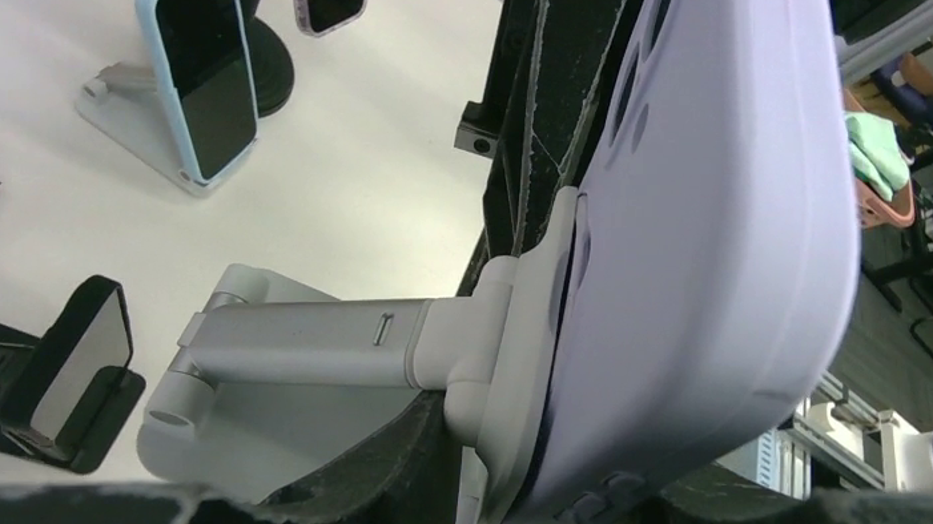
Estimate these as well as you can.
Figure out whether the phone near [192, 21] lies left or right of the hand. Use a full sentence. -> The phone near [192, 21] is positioned to the gripper's left.
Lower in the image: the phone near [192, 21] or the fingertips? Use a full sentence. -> In the image, the fingertips appear lower than the phone near [192, 21].
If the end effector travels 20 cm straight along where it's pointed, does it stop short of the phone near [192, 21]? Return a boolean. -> True
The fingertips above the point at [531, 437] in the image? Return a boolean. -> True.
